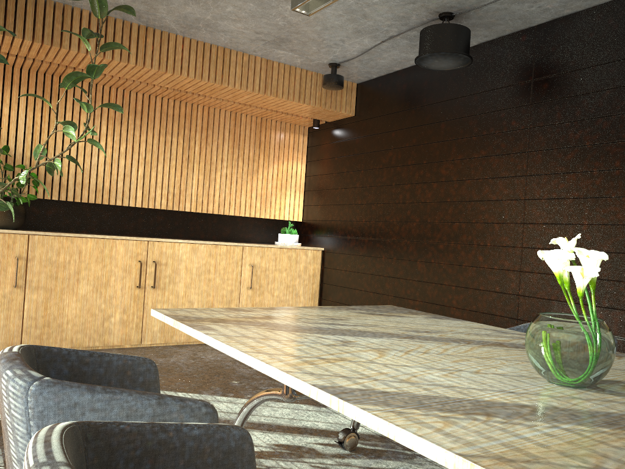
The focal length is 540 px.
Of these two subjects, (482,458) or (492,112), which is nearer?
(482,458)

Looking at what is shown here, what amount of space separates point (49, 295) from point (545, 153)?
202 inches

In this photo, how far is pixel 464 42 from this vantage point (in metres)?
4.73

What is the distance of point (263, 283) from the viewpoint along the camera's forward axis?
7126 mm

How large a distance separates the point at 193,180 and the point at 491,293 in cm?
405

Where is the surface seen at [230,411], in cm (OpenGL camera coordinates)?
(-64, -138, -421)

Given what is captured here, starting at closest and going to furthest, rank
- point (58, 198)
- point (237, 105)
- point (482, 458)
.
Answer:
point (482, 458), point (58, 198), point (237, 105)

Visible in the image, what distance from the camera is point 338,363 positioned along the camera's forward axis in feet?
6.61

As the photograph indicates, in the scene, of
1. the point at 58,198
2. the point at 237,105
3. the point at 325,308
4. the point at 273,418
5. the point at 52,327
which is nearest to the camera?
the point at 325,308

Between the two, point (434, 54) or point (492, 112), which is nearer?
point (434, 54)

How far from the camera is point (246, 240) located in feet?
25.8

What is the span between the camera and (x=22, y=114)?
607 centimetres

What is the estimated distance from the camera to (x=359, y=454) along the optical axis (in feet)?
11.6

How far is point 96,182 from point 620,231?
558cm

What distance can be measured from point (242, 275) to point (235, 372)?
177cm

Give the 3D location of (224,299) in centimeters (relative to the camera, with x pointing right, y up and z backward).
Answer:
(-111, -82, -683)

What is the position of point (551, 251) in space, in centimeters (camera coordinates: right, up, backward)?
(87, -6, -197)

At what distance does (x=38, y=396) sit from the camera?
1543 mm

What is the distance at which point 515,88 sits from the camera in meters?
5.13

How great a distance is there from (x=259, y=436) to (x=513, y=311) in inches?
104

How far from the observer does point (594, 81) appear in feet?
14.7

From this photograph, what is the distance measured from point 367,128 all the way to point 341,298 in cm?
226

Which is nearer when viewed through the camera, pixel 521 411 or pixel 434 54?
pixel 521 411
